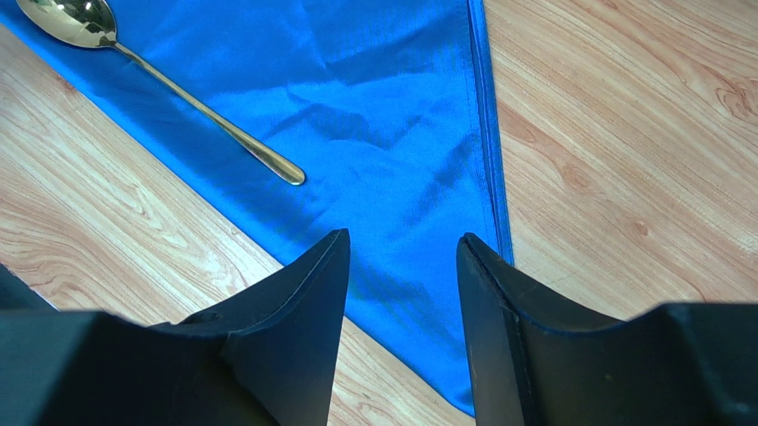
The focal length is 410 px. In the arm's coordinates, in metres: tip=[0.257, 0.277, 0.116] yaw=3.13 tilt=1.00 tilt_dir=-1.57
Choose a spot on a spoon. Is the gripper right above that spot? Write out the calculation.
Spoon: pixel (72, 14)
Spot straight below the gripper: (407, 243)
Error right in the image ≈ -0.204 m
Error up in the image ≈ 0.141 m
Image right, in the arm's axes = (cos(yaw), sin(yaw)) = (cos(3.13), sin(3.13)) = (-1.000, 0.012)
Image up, in the arm's axes = (-sin(yaw), cos(yaw)) = (-0.012, -1.000)
Move = error right × image right + error up × image up = -0.204 × (-1.000, 0.012) + 0.141 × (-0.012, -1.000) = (0.202, -0.143) m
Goal = tip + move = (0.257, 0.277) + (0.202, -0.143) = (0.459, 0.134) m
Distance to move = √(0.202² + (-0.143)²) = 0.247 m
Lined up (within 0.02 m)? 0.247 ≥ 0.02, so no
